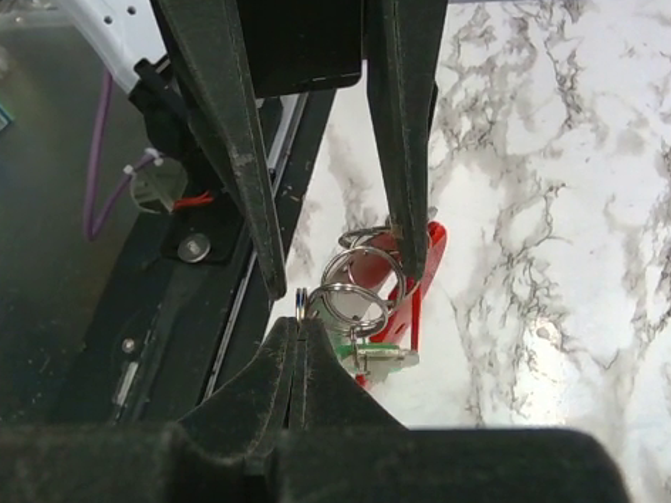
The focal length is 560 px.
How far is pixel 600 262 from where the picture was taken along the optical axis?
421 millimetres

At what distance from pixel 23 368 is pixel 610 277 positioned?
484 mm

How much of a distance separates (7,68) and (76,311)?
42.4 cm

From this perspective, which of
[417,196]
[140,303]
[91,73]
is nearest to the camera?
[417,196]

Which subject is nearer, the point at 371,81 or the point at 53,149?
the point at 371,81

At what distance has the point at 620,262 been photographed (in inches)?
16.47

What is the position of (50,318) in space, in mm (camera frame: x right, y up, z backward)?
(-258, -61, -496)

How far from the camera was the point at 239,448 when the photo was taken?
6.7cm

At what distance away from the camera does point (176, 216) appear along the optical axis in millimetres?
524

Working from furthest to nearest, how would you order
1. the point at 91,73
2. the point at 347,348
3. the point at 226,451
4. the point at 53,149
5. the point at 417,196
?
the point at 91,73, the point at 53,149, the point at 347,348, the point at 417,196, the point at 226,451

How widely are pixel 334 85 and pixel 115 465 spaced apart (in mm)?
175

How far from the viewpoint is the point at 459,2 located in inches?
25.57

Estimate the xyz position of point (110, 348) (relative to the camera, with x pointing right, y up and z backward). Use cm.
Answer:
(-19.1, -8.2, -46.6)

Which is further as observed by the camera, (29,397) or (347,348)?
(29,397)

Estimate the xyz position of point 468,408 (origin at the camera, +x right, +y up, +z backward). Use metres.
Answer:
(0.091, -0.108, -0.384)

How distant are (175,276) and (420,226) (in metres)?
0.38

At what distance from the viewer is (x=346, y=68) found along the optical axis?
0.19 metres

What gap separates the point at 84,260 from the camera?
525 millimetres

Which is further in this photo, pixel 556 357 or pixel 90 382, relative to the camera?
pixel 90 382

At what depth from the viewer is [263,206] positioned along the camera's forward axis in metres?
0.14

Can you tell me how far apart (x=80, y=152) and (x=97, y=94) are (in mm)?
93

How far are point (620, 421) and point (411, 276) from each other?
0.28 metres

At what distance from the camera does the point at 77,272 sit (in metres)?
0.52
